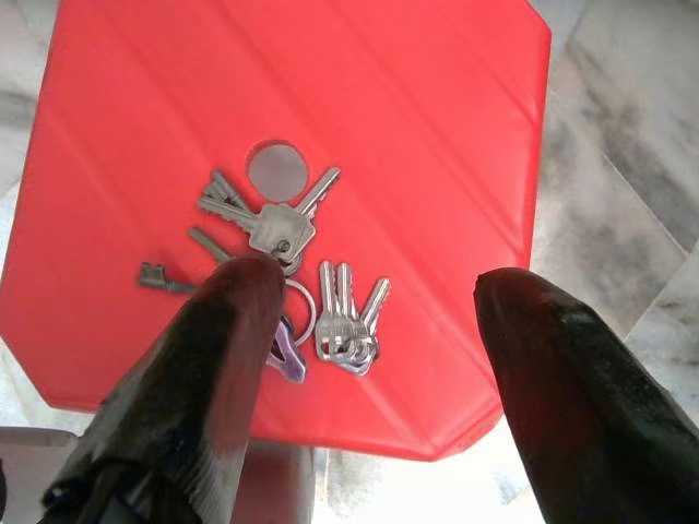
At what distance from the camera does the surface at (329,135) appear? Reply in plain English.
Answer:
Close to 21.1cm.
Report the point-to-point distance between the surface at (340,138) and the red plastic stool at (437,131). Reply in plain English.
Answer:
Just about 4.7cm.
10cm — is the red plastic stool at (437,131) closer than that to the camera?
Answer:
No
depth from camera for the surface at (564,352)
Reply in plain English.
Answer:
The depth is 6.5cm.
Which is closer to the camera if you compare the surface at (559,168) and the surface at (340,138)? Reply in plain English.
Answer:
The surface at (340,138) is closest.
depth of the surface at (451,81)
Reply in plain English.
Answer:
The camera is 21.4cm from the surface at (451,81).
